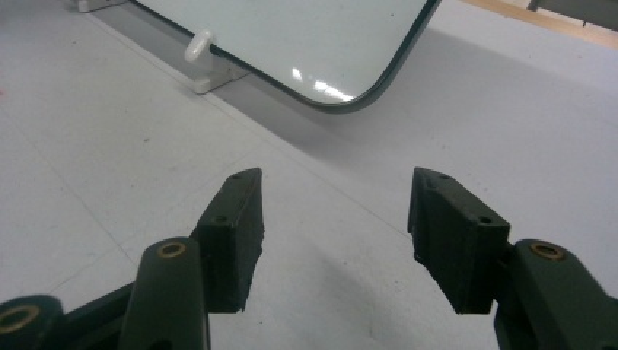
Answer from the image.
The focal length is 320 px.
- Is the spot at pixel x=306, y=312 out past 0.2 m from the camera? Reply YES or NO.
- NO.
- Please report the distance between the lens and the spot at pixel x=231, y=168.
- 0.176 m.
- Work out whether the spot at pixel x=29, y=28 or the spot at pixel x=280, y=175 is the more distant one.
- The spot at pixel x=29, y=28.
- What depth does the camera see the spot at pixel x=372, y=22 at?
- 0.159 m.
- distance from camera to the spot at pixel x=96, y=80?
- 0.219 m.
